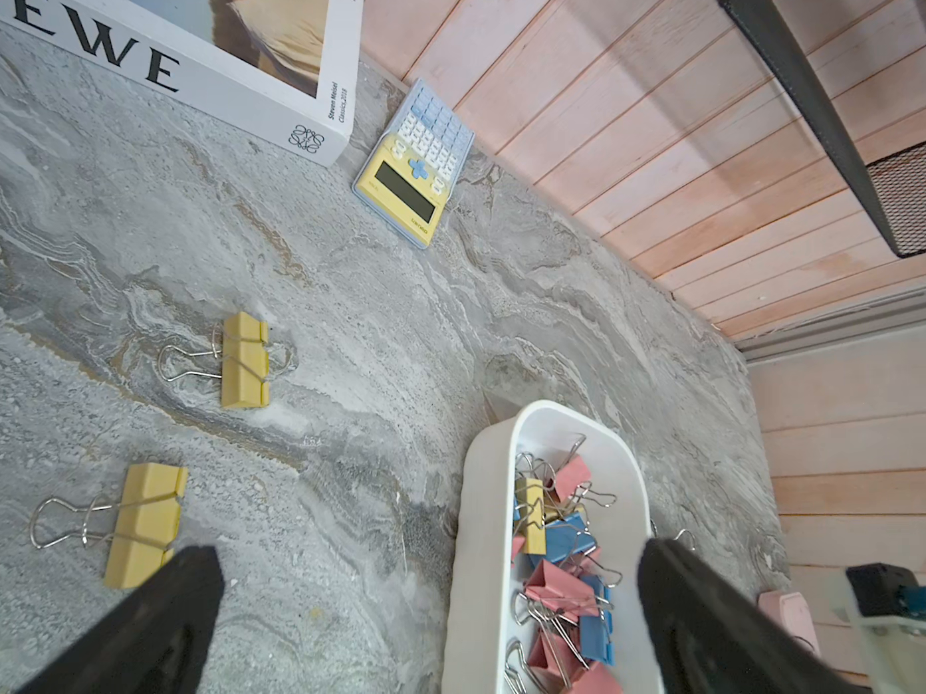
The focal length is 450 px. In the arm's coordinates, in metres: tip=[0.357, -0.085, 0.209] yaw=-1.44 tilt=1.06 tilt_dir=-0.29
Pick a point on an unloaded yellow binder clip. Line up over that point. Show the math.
Unloaded yellow binder clip: at (155, 487)
Spot straight below the gripper: (214, 544)
Offset right in the image ≈ -0.035 m
Offset up in the image ≈ 0.024 m
Image right, in the arm's axes = (cos(yaw), sin(yaw)) = (cos(-1.44), sin(-1.44)) = (0.130, -0.991)
Image up, in the arm's axes = (-sin(yaw), cos(yaw)) = (0.991, 0.130)
Move = offset right × image right + offset up × image up = -0.035 × (0.130, -0.991) + 0.024 × (0.991, 0.130) = (0.019, 0.038) m
Goal = tip + move = (0.357, -0.085) + (0.019, 0.038) = (0.376, -0.047) m
Length of the move = √(0.019² + 0.038²) = 0.042 m
Already lined up (within 0.02 m)? 0.042 ≥ 0.02, so no
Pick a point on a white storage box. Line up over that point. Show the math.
White storage box: at (544, 429)
Spot straight below the gripper: (214, 544)
Offset right in the image ≈ 0.231 m
Offset up in the image ≈ 0.077 m
Image right, in the arm's axes = (cos(yaw), sin(yaw)) = (cos(-1.44), sin(-1.44)) = (0.130, -0.991)
Image up, in the arm's axes = (-sin(yaw), cos(yaw)) = (0.991, 0.130)
Move = offset right × image right + offset up × image up = 0.231 × (0.130, -0.991) + 0.077 × (0.991, 0.130) = (0.106, -0.219) m
Goal = tip + move = (0.357, -0.085) + (0.106, -0.219) = (0.463, -0.304) m
Length of the move = √(0.106² + (-0.219)²) = 0.243 m
Already lined up (within 0.02 m)? 0.243 ≥ 0.02, so no
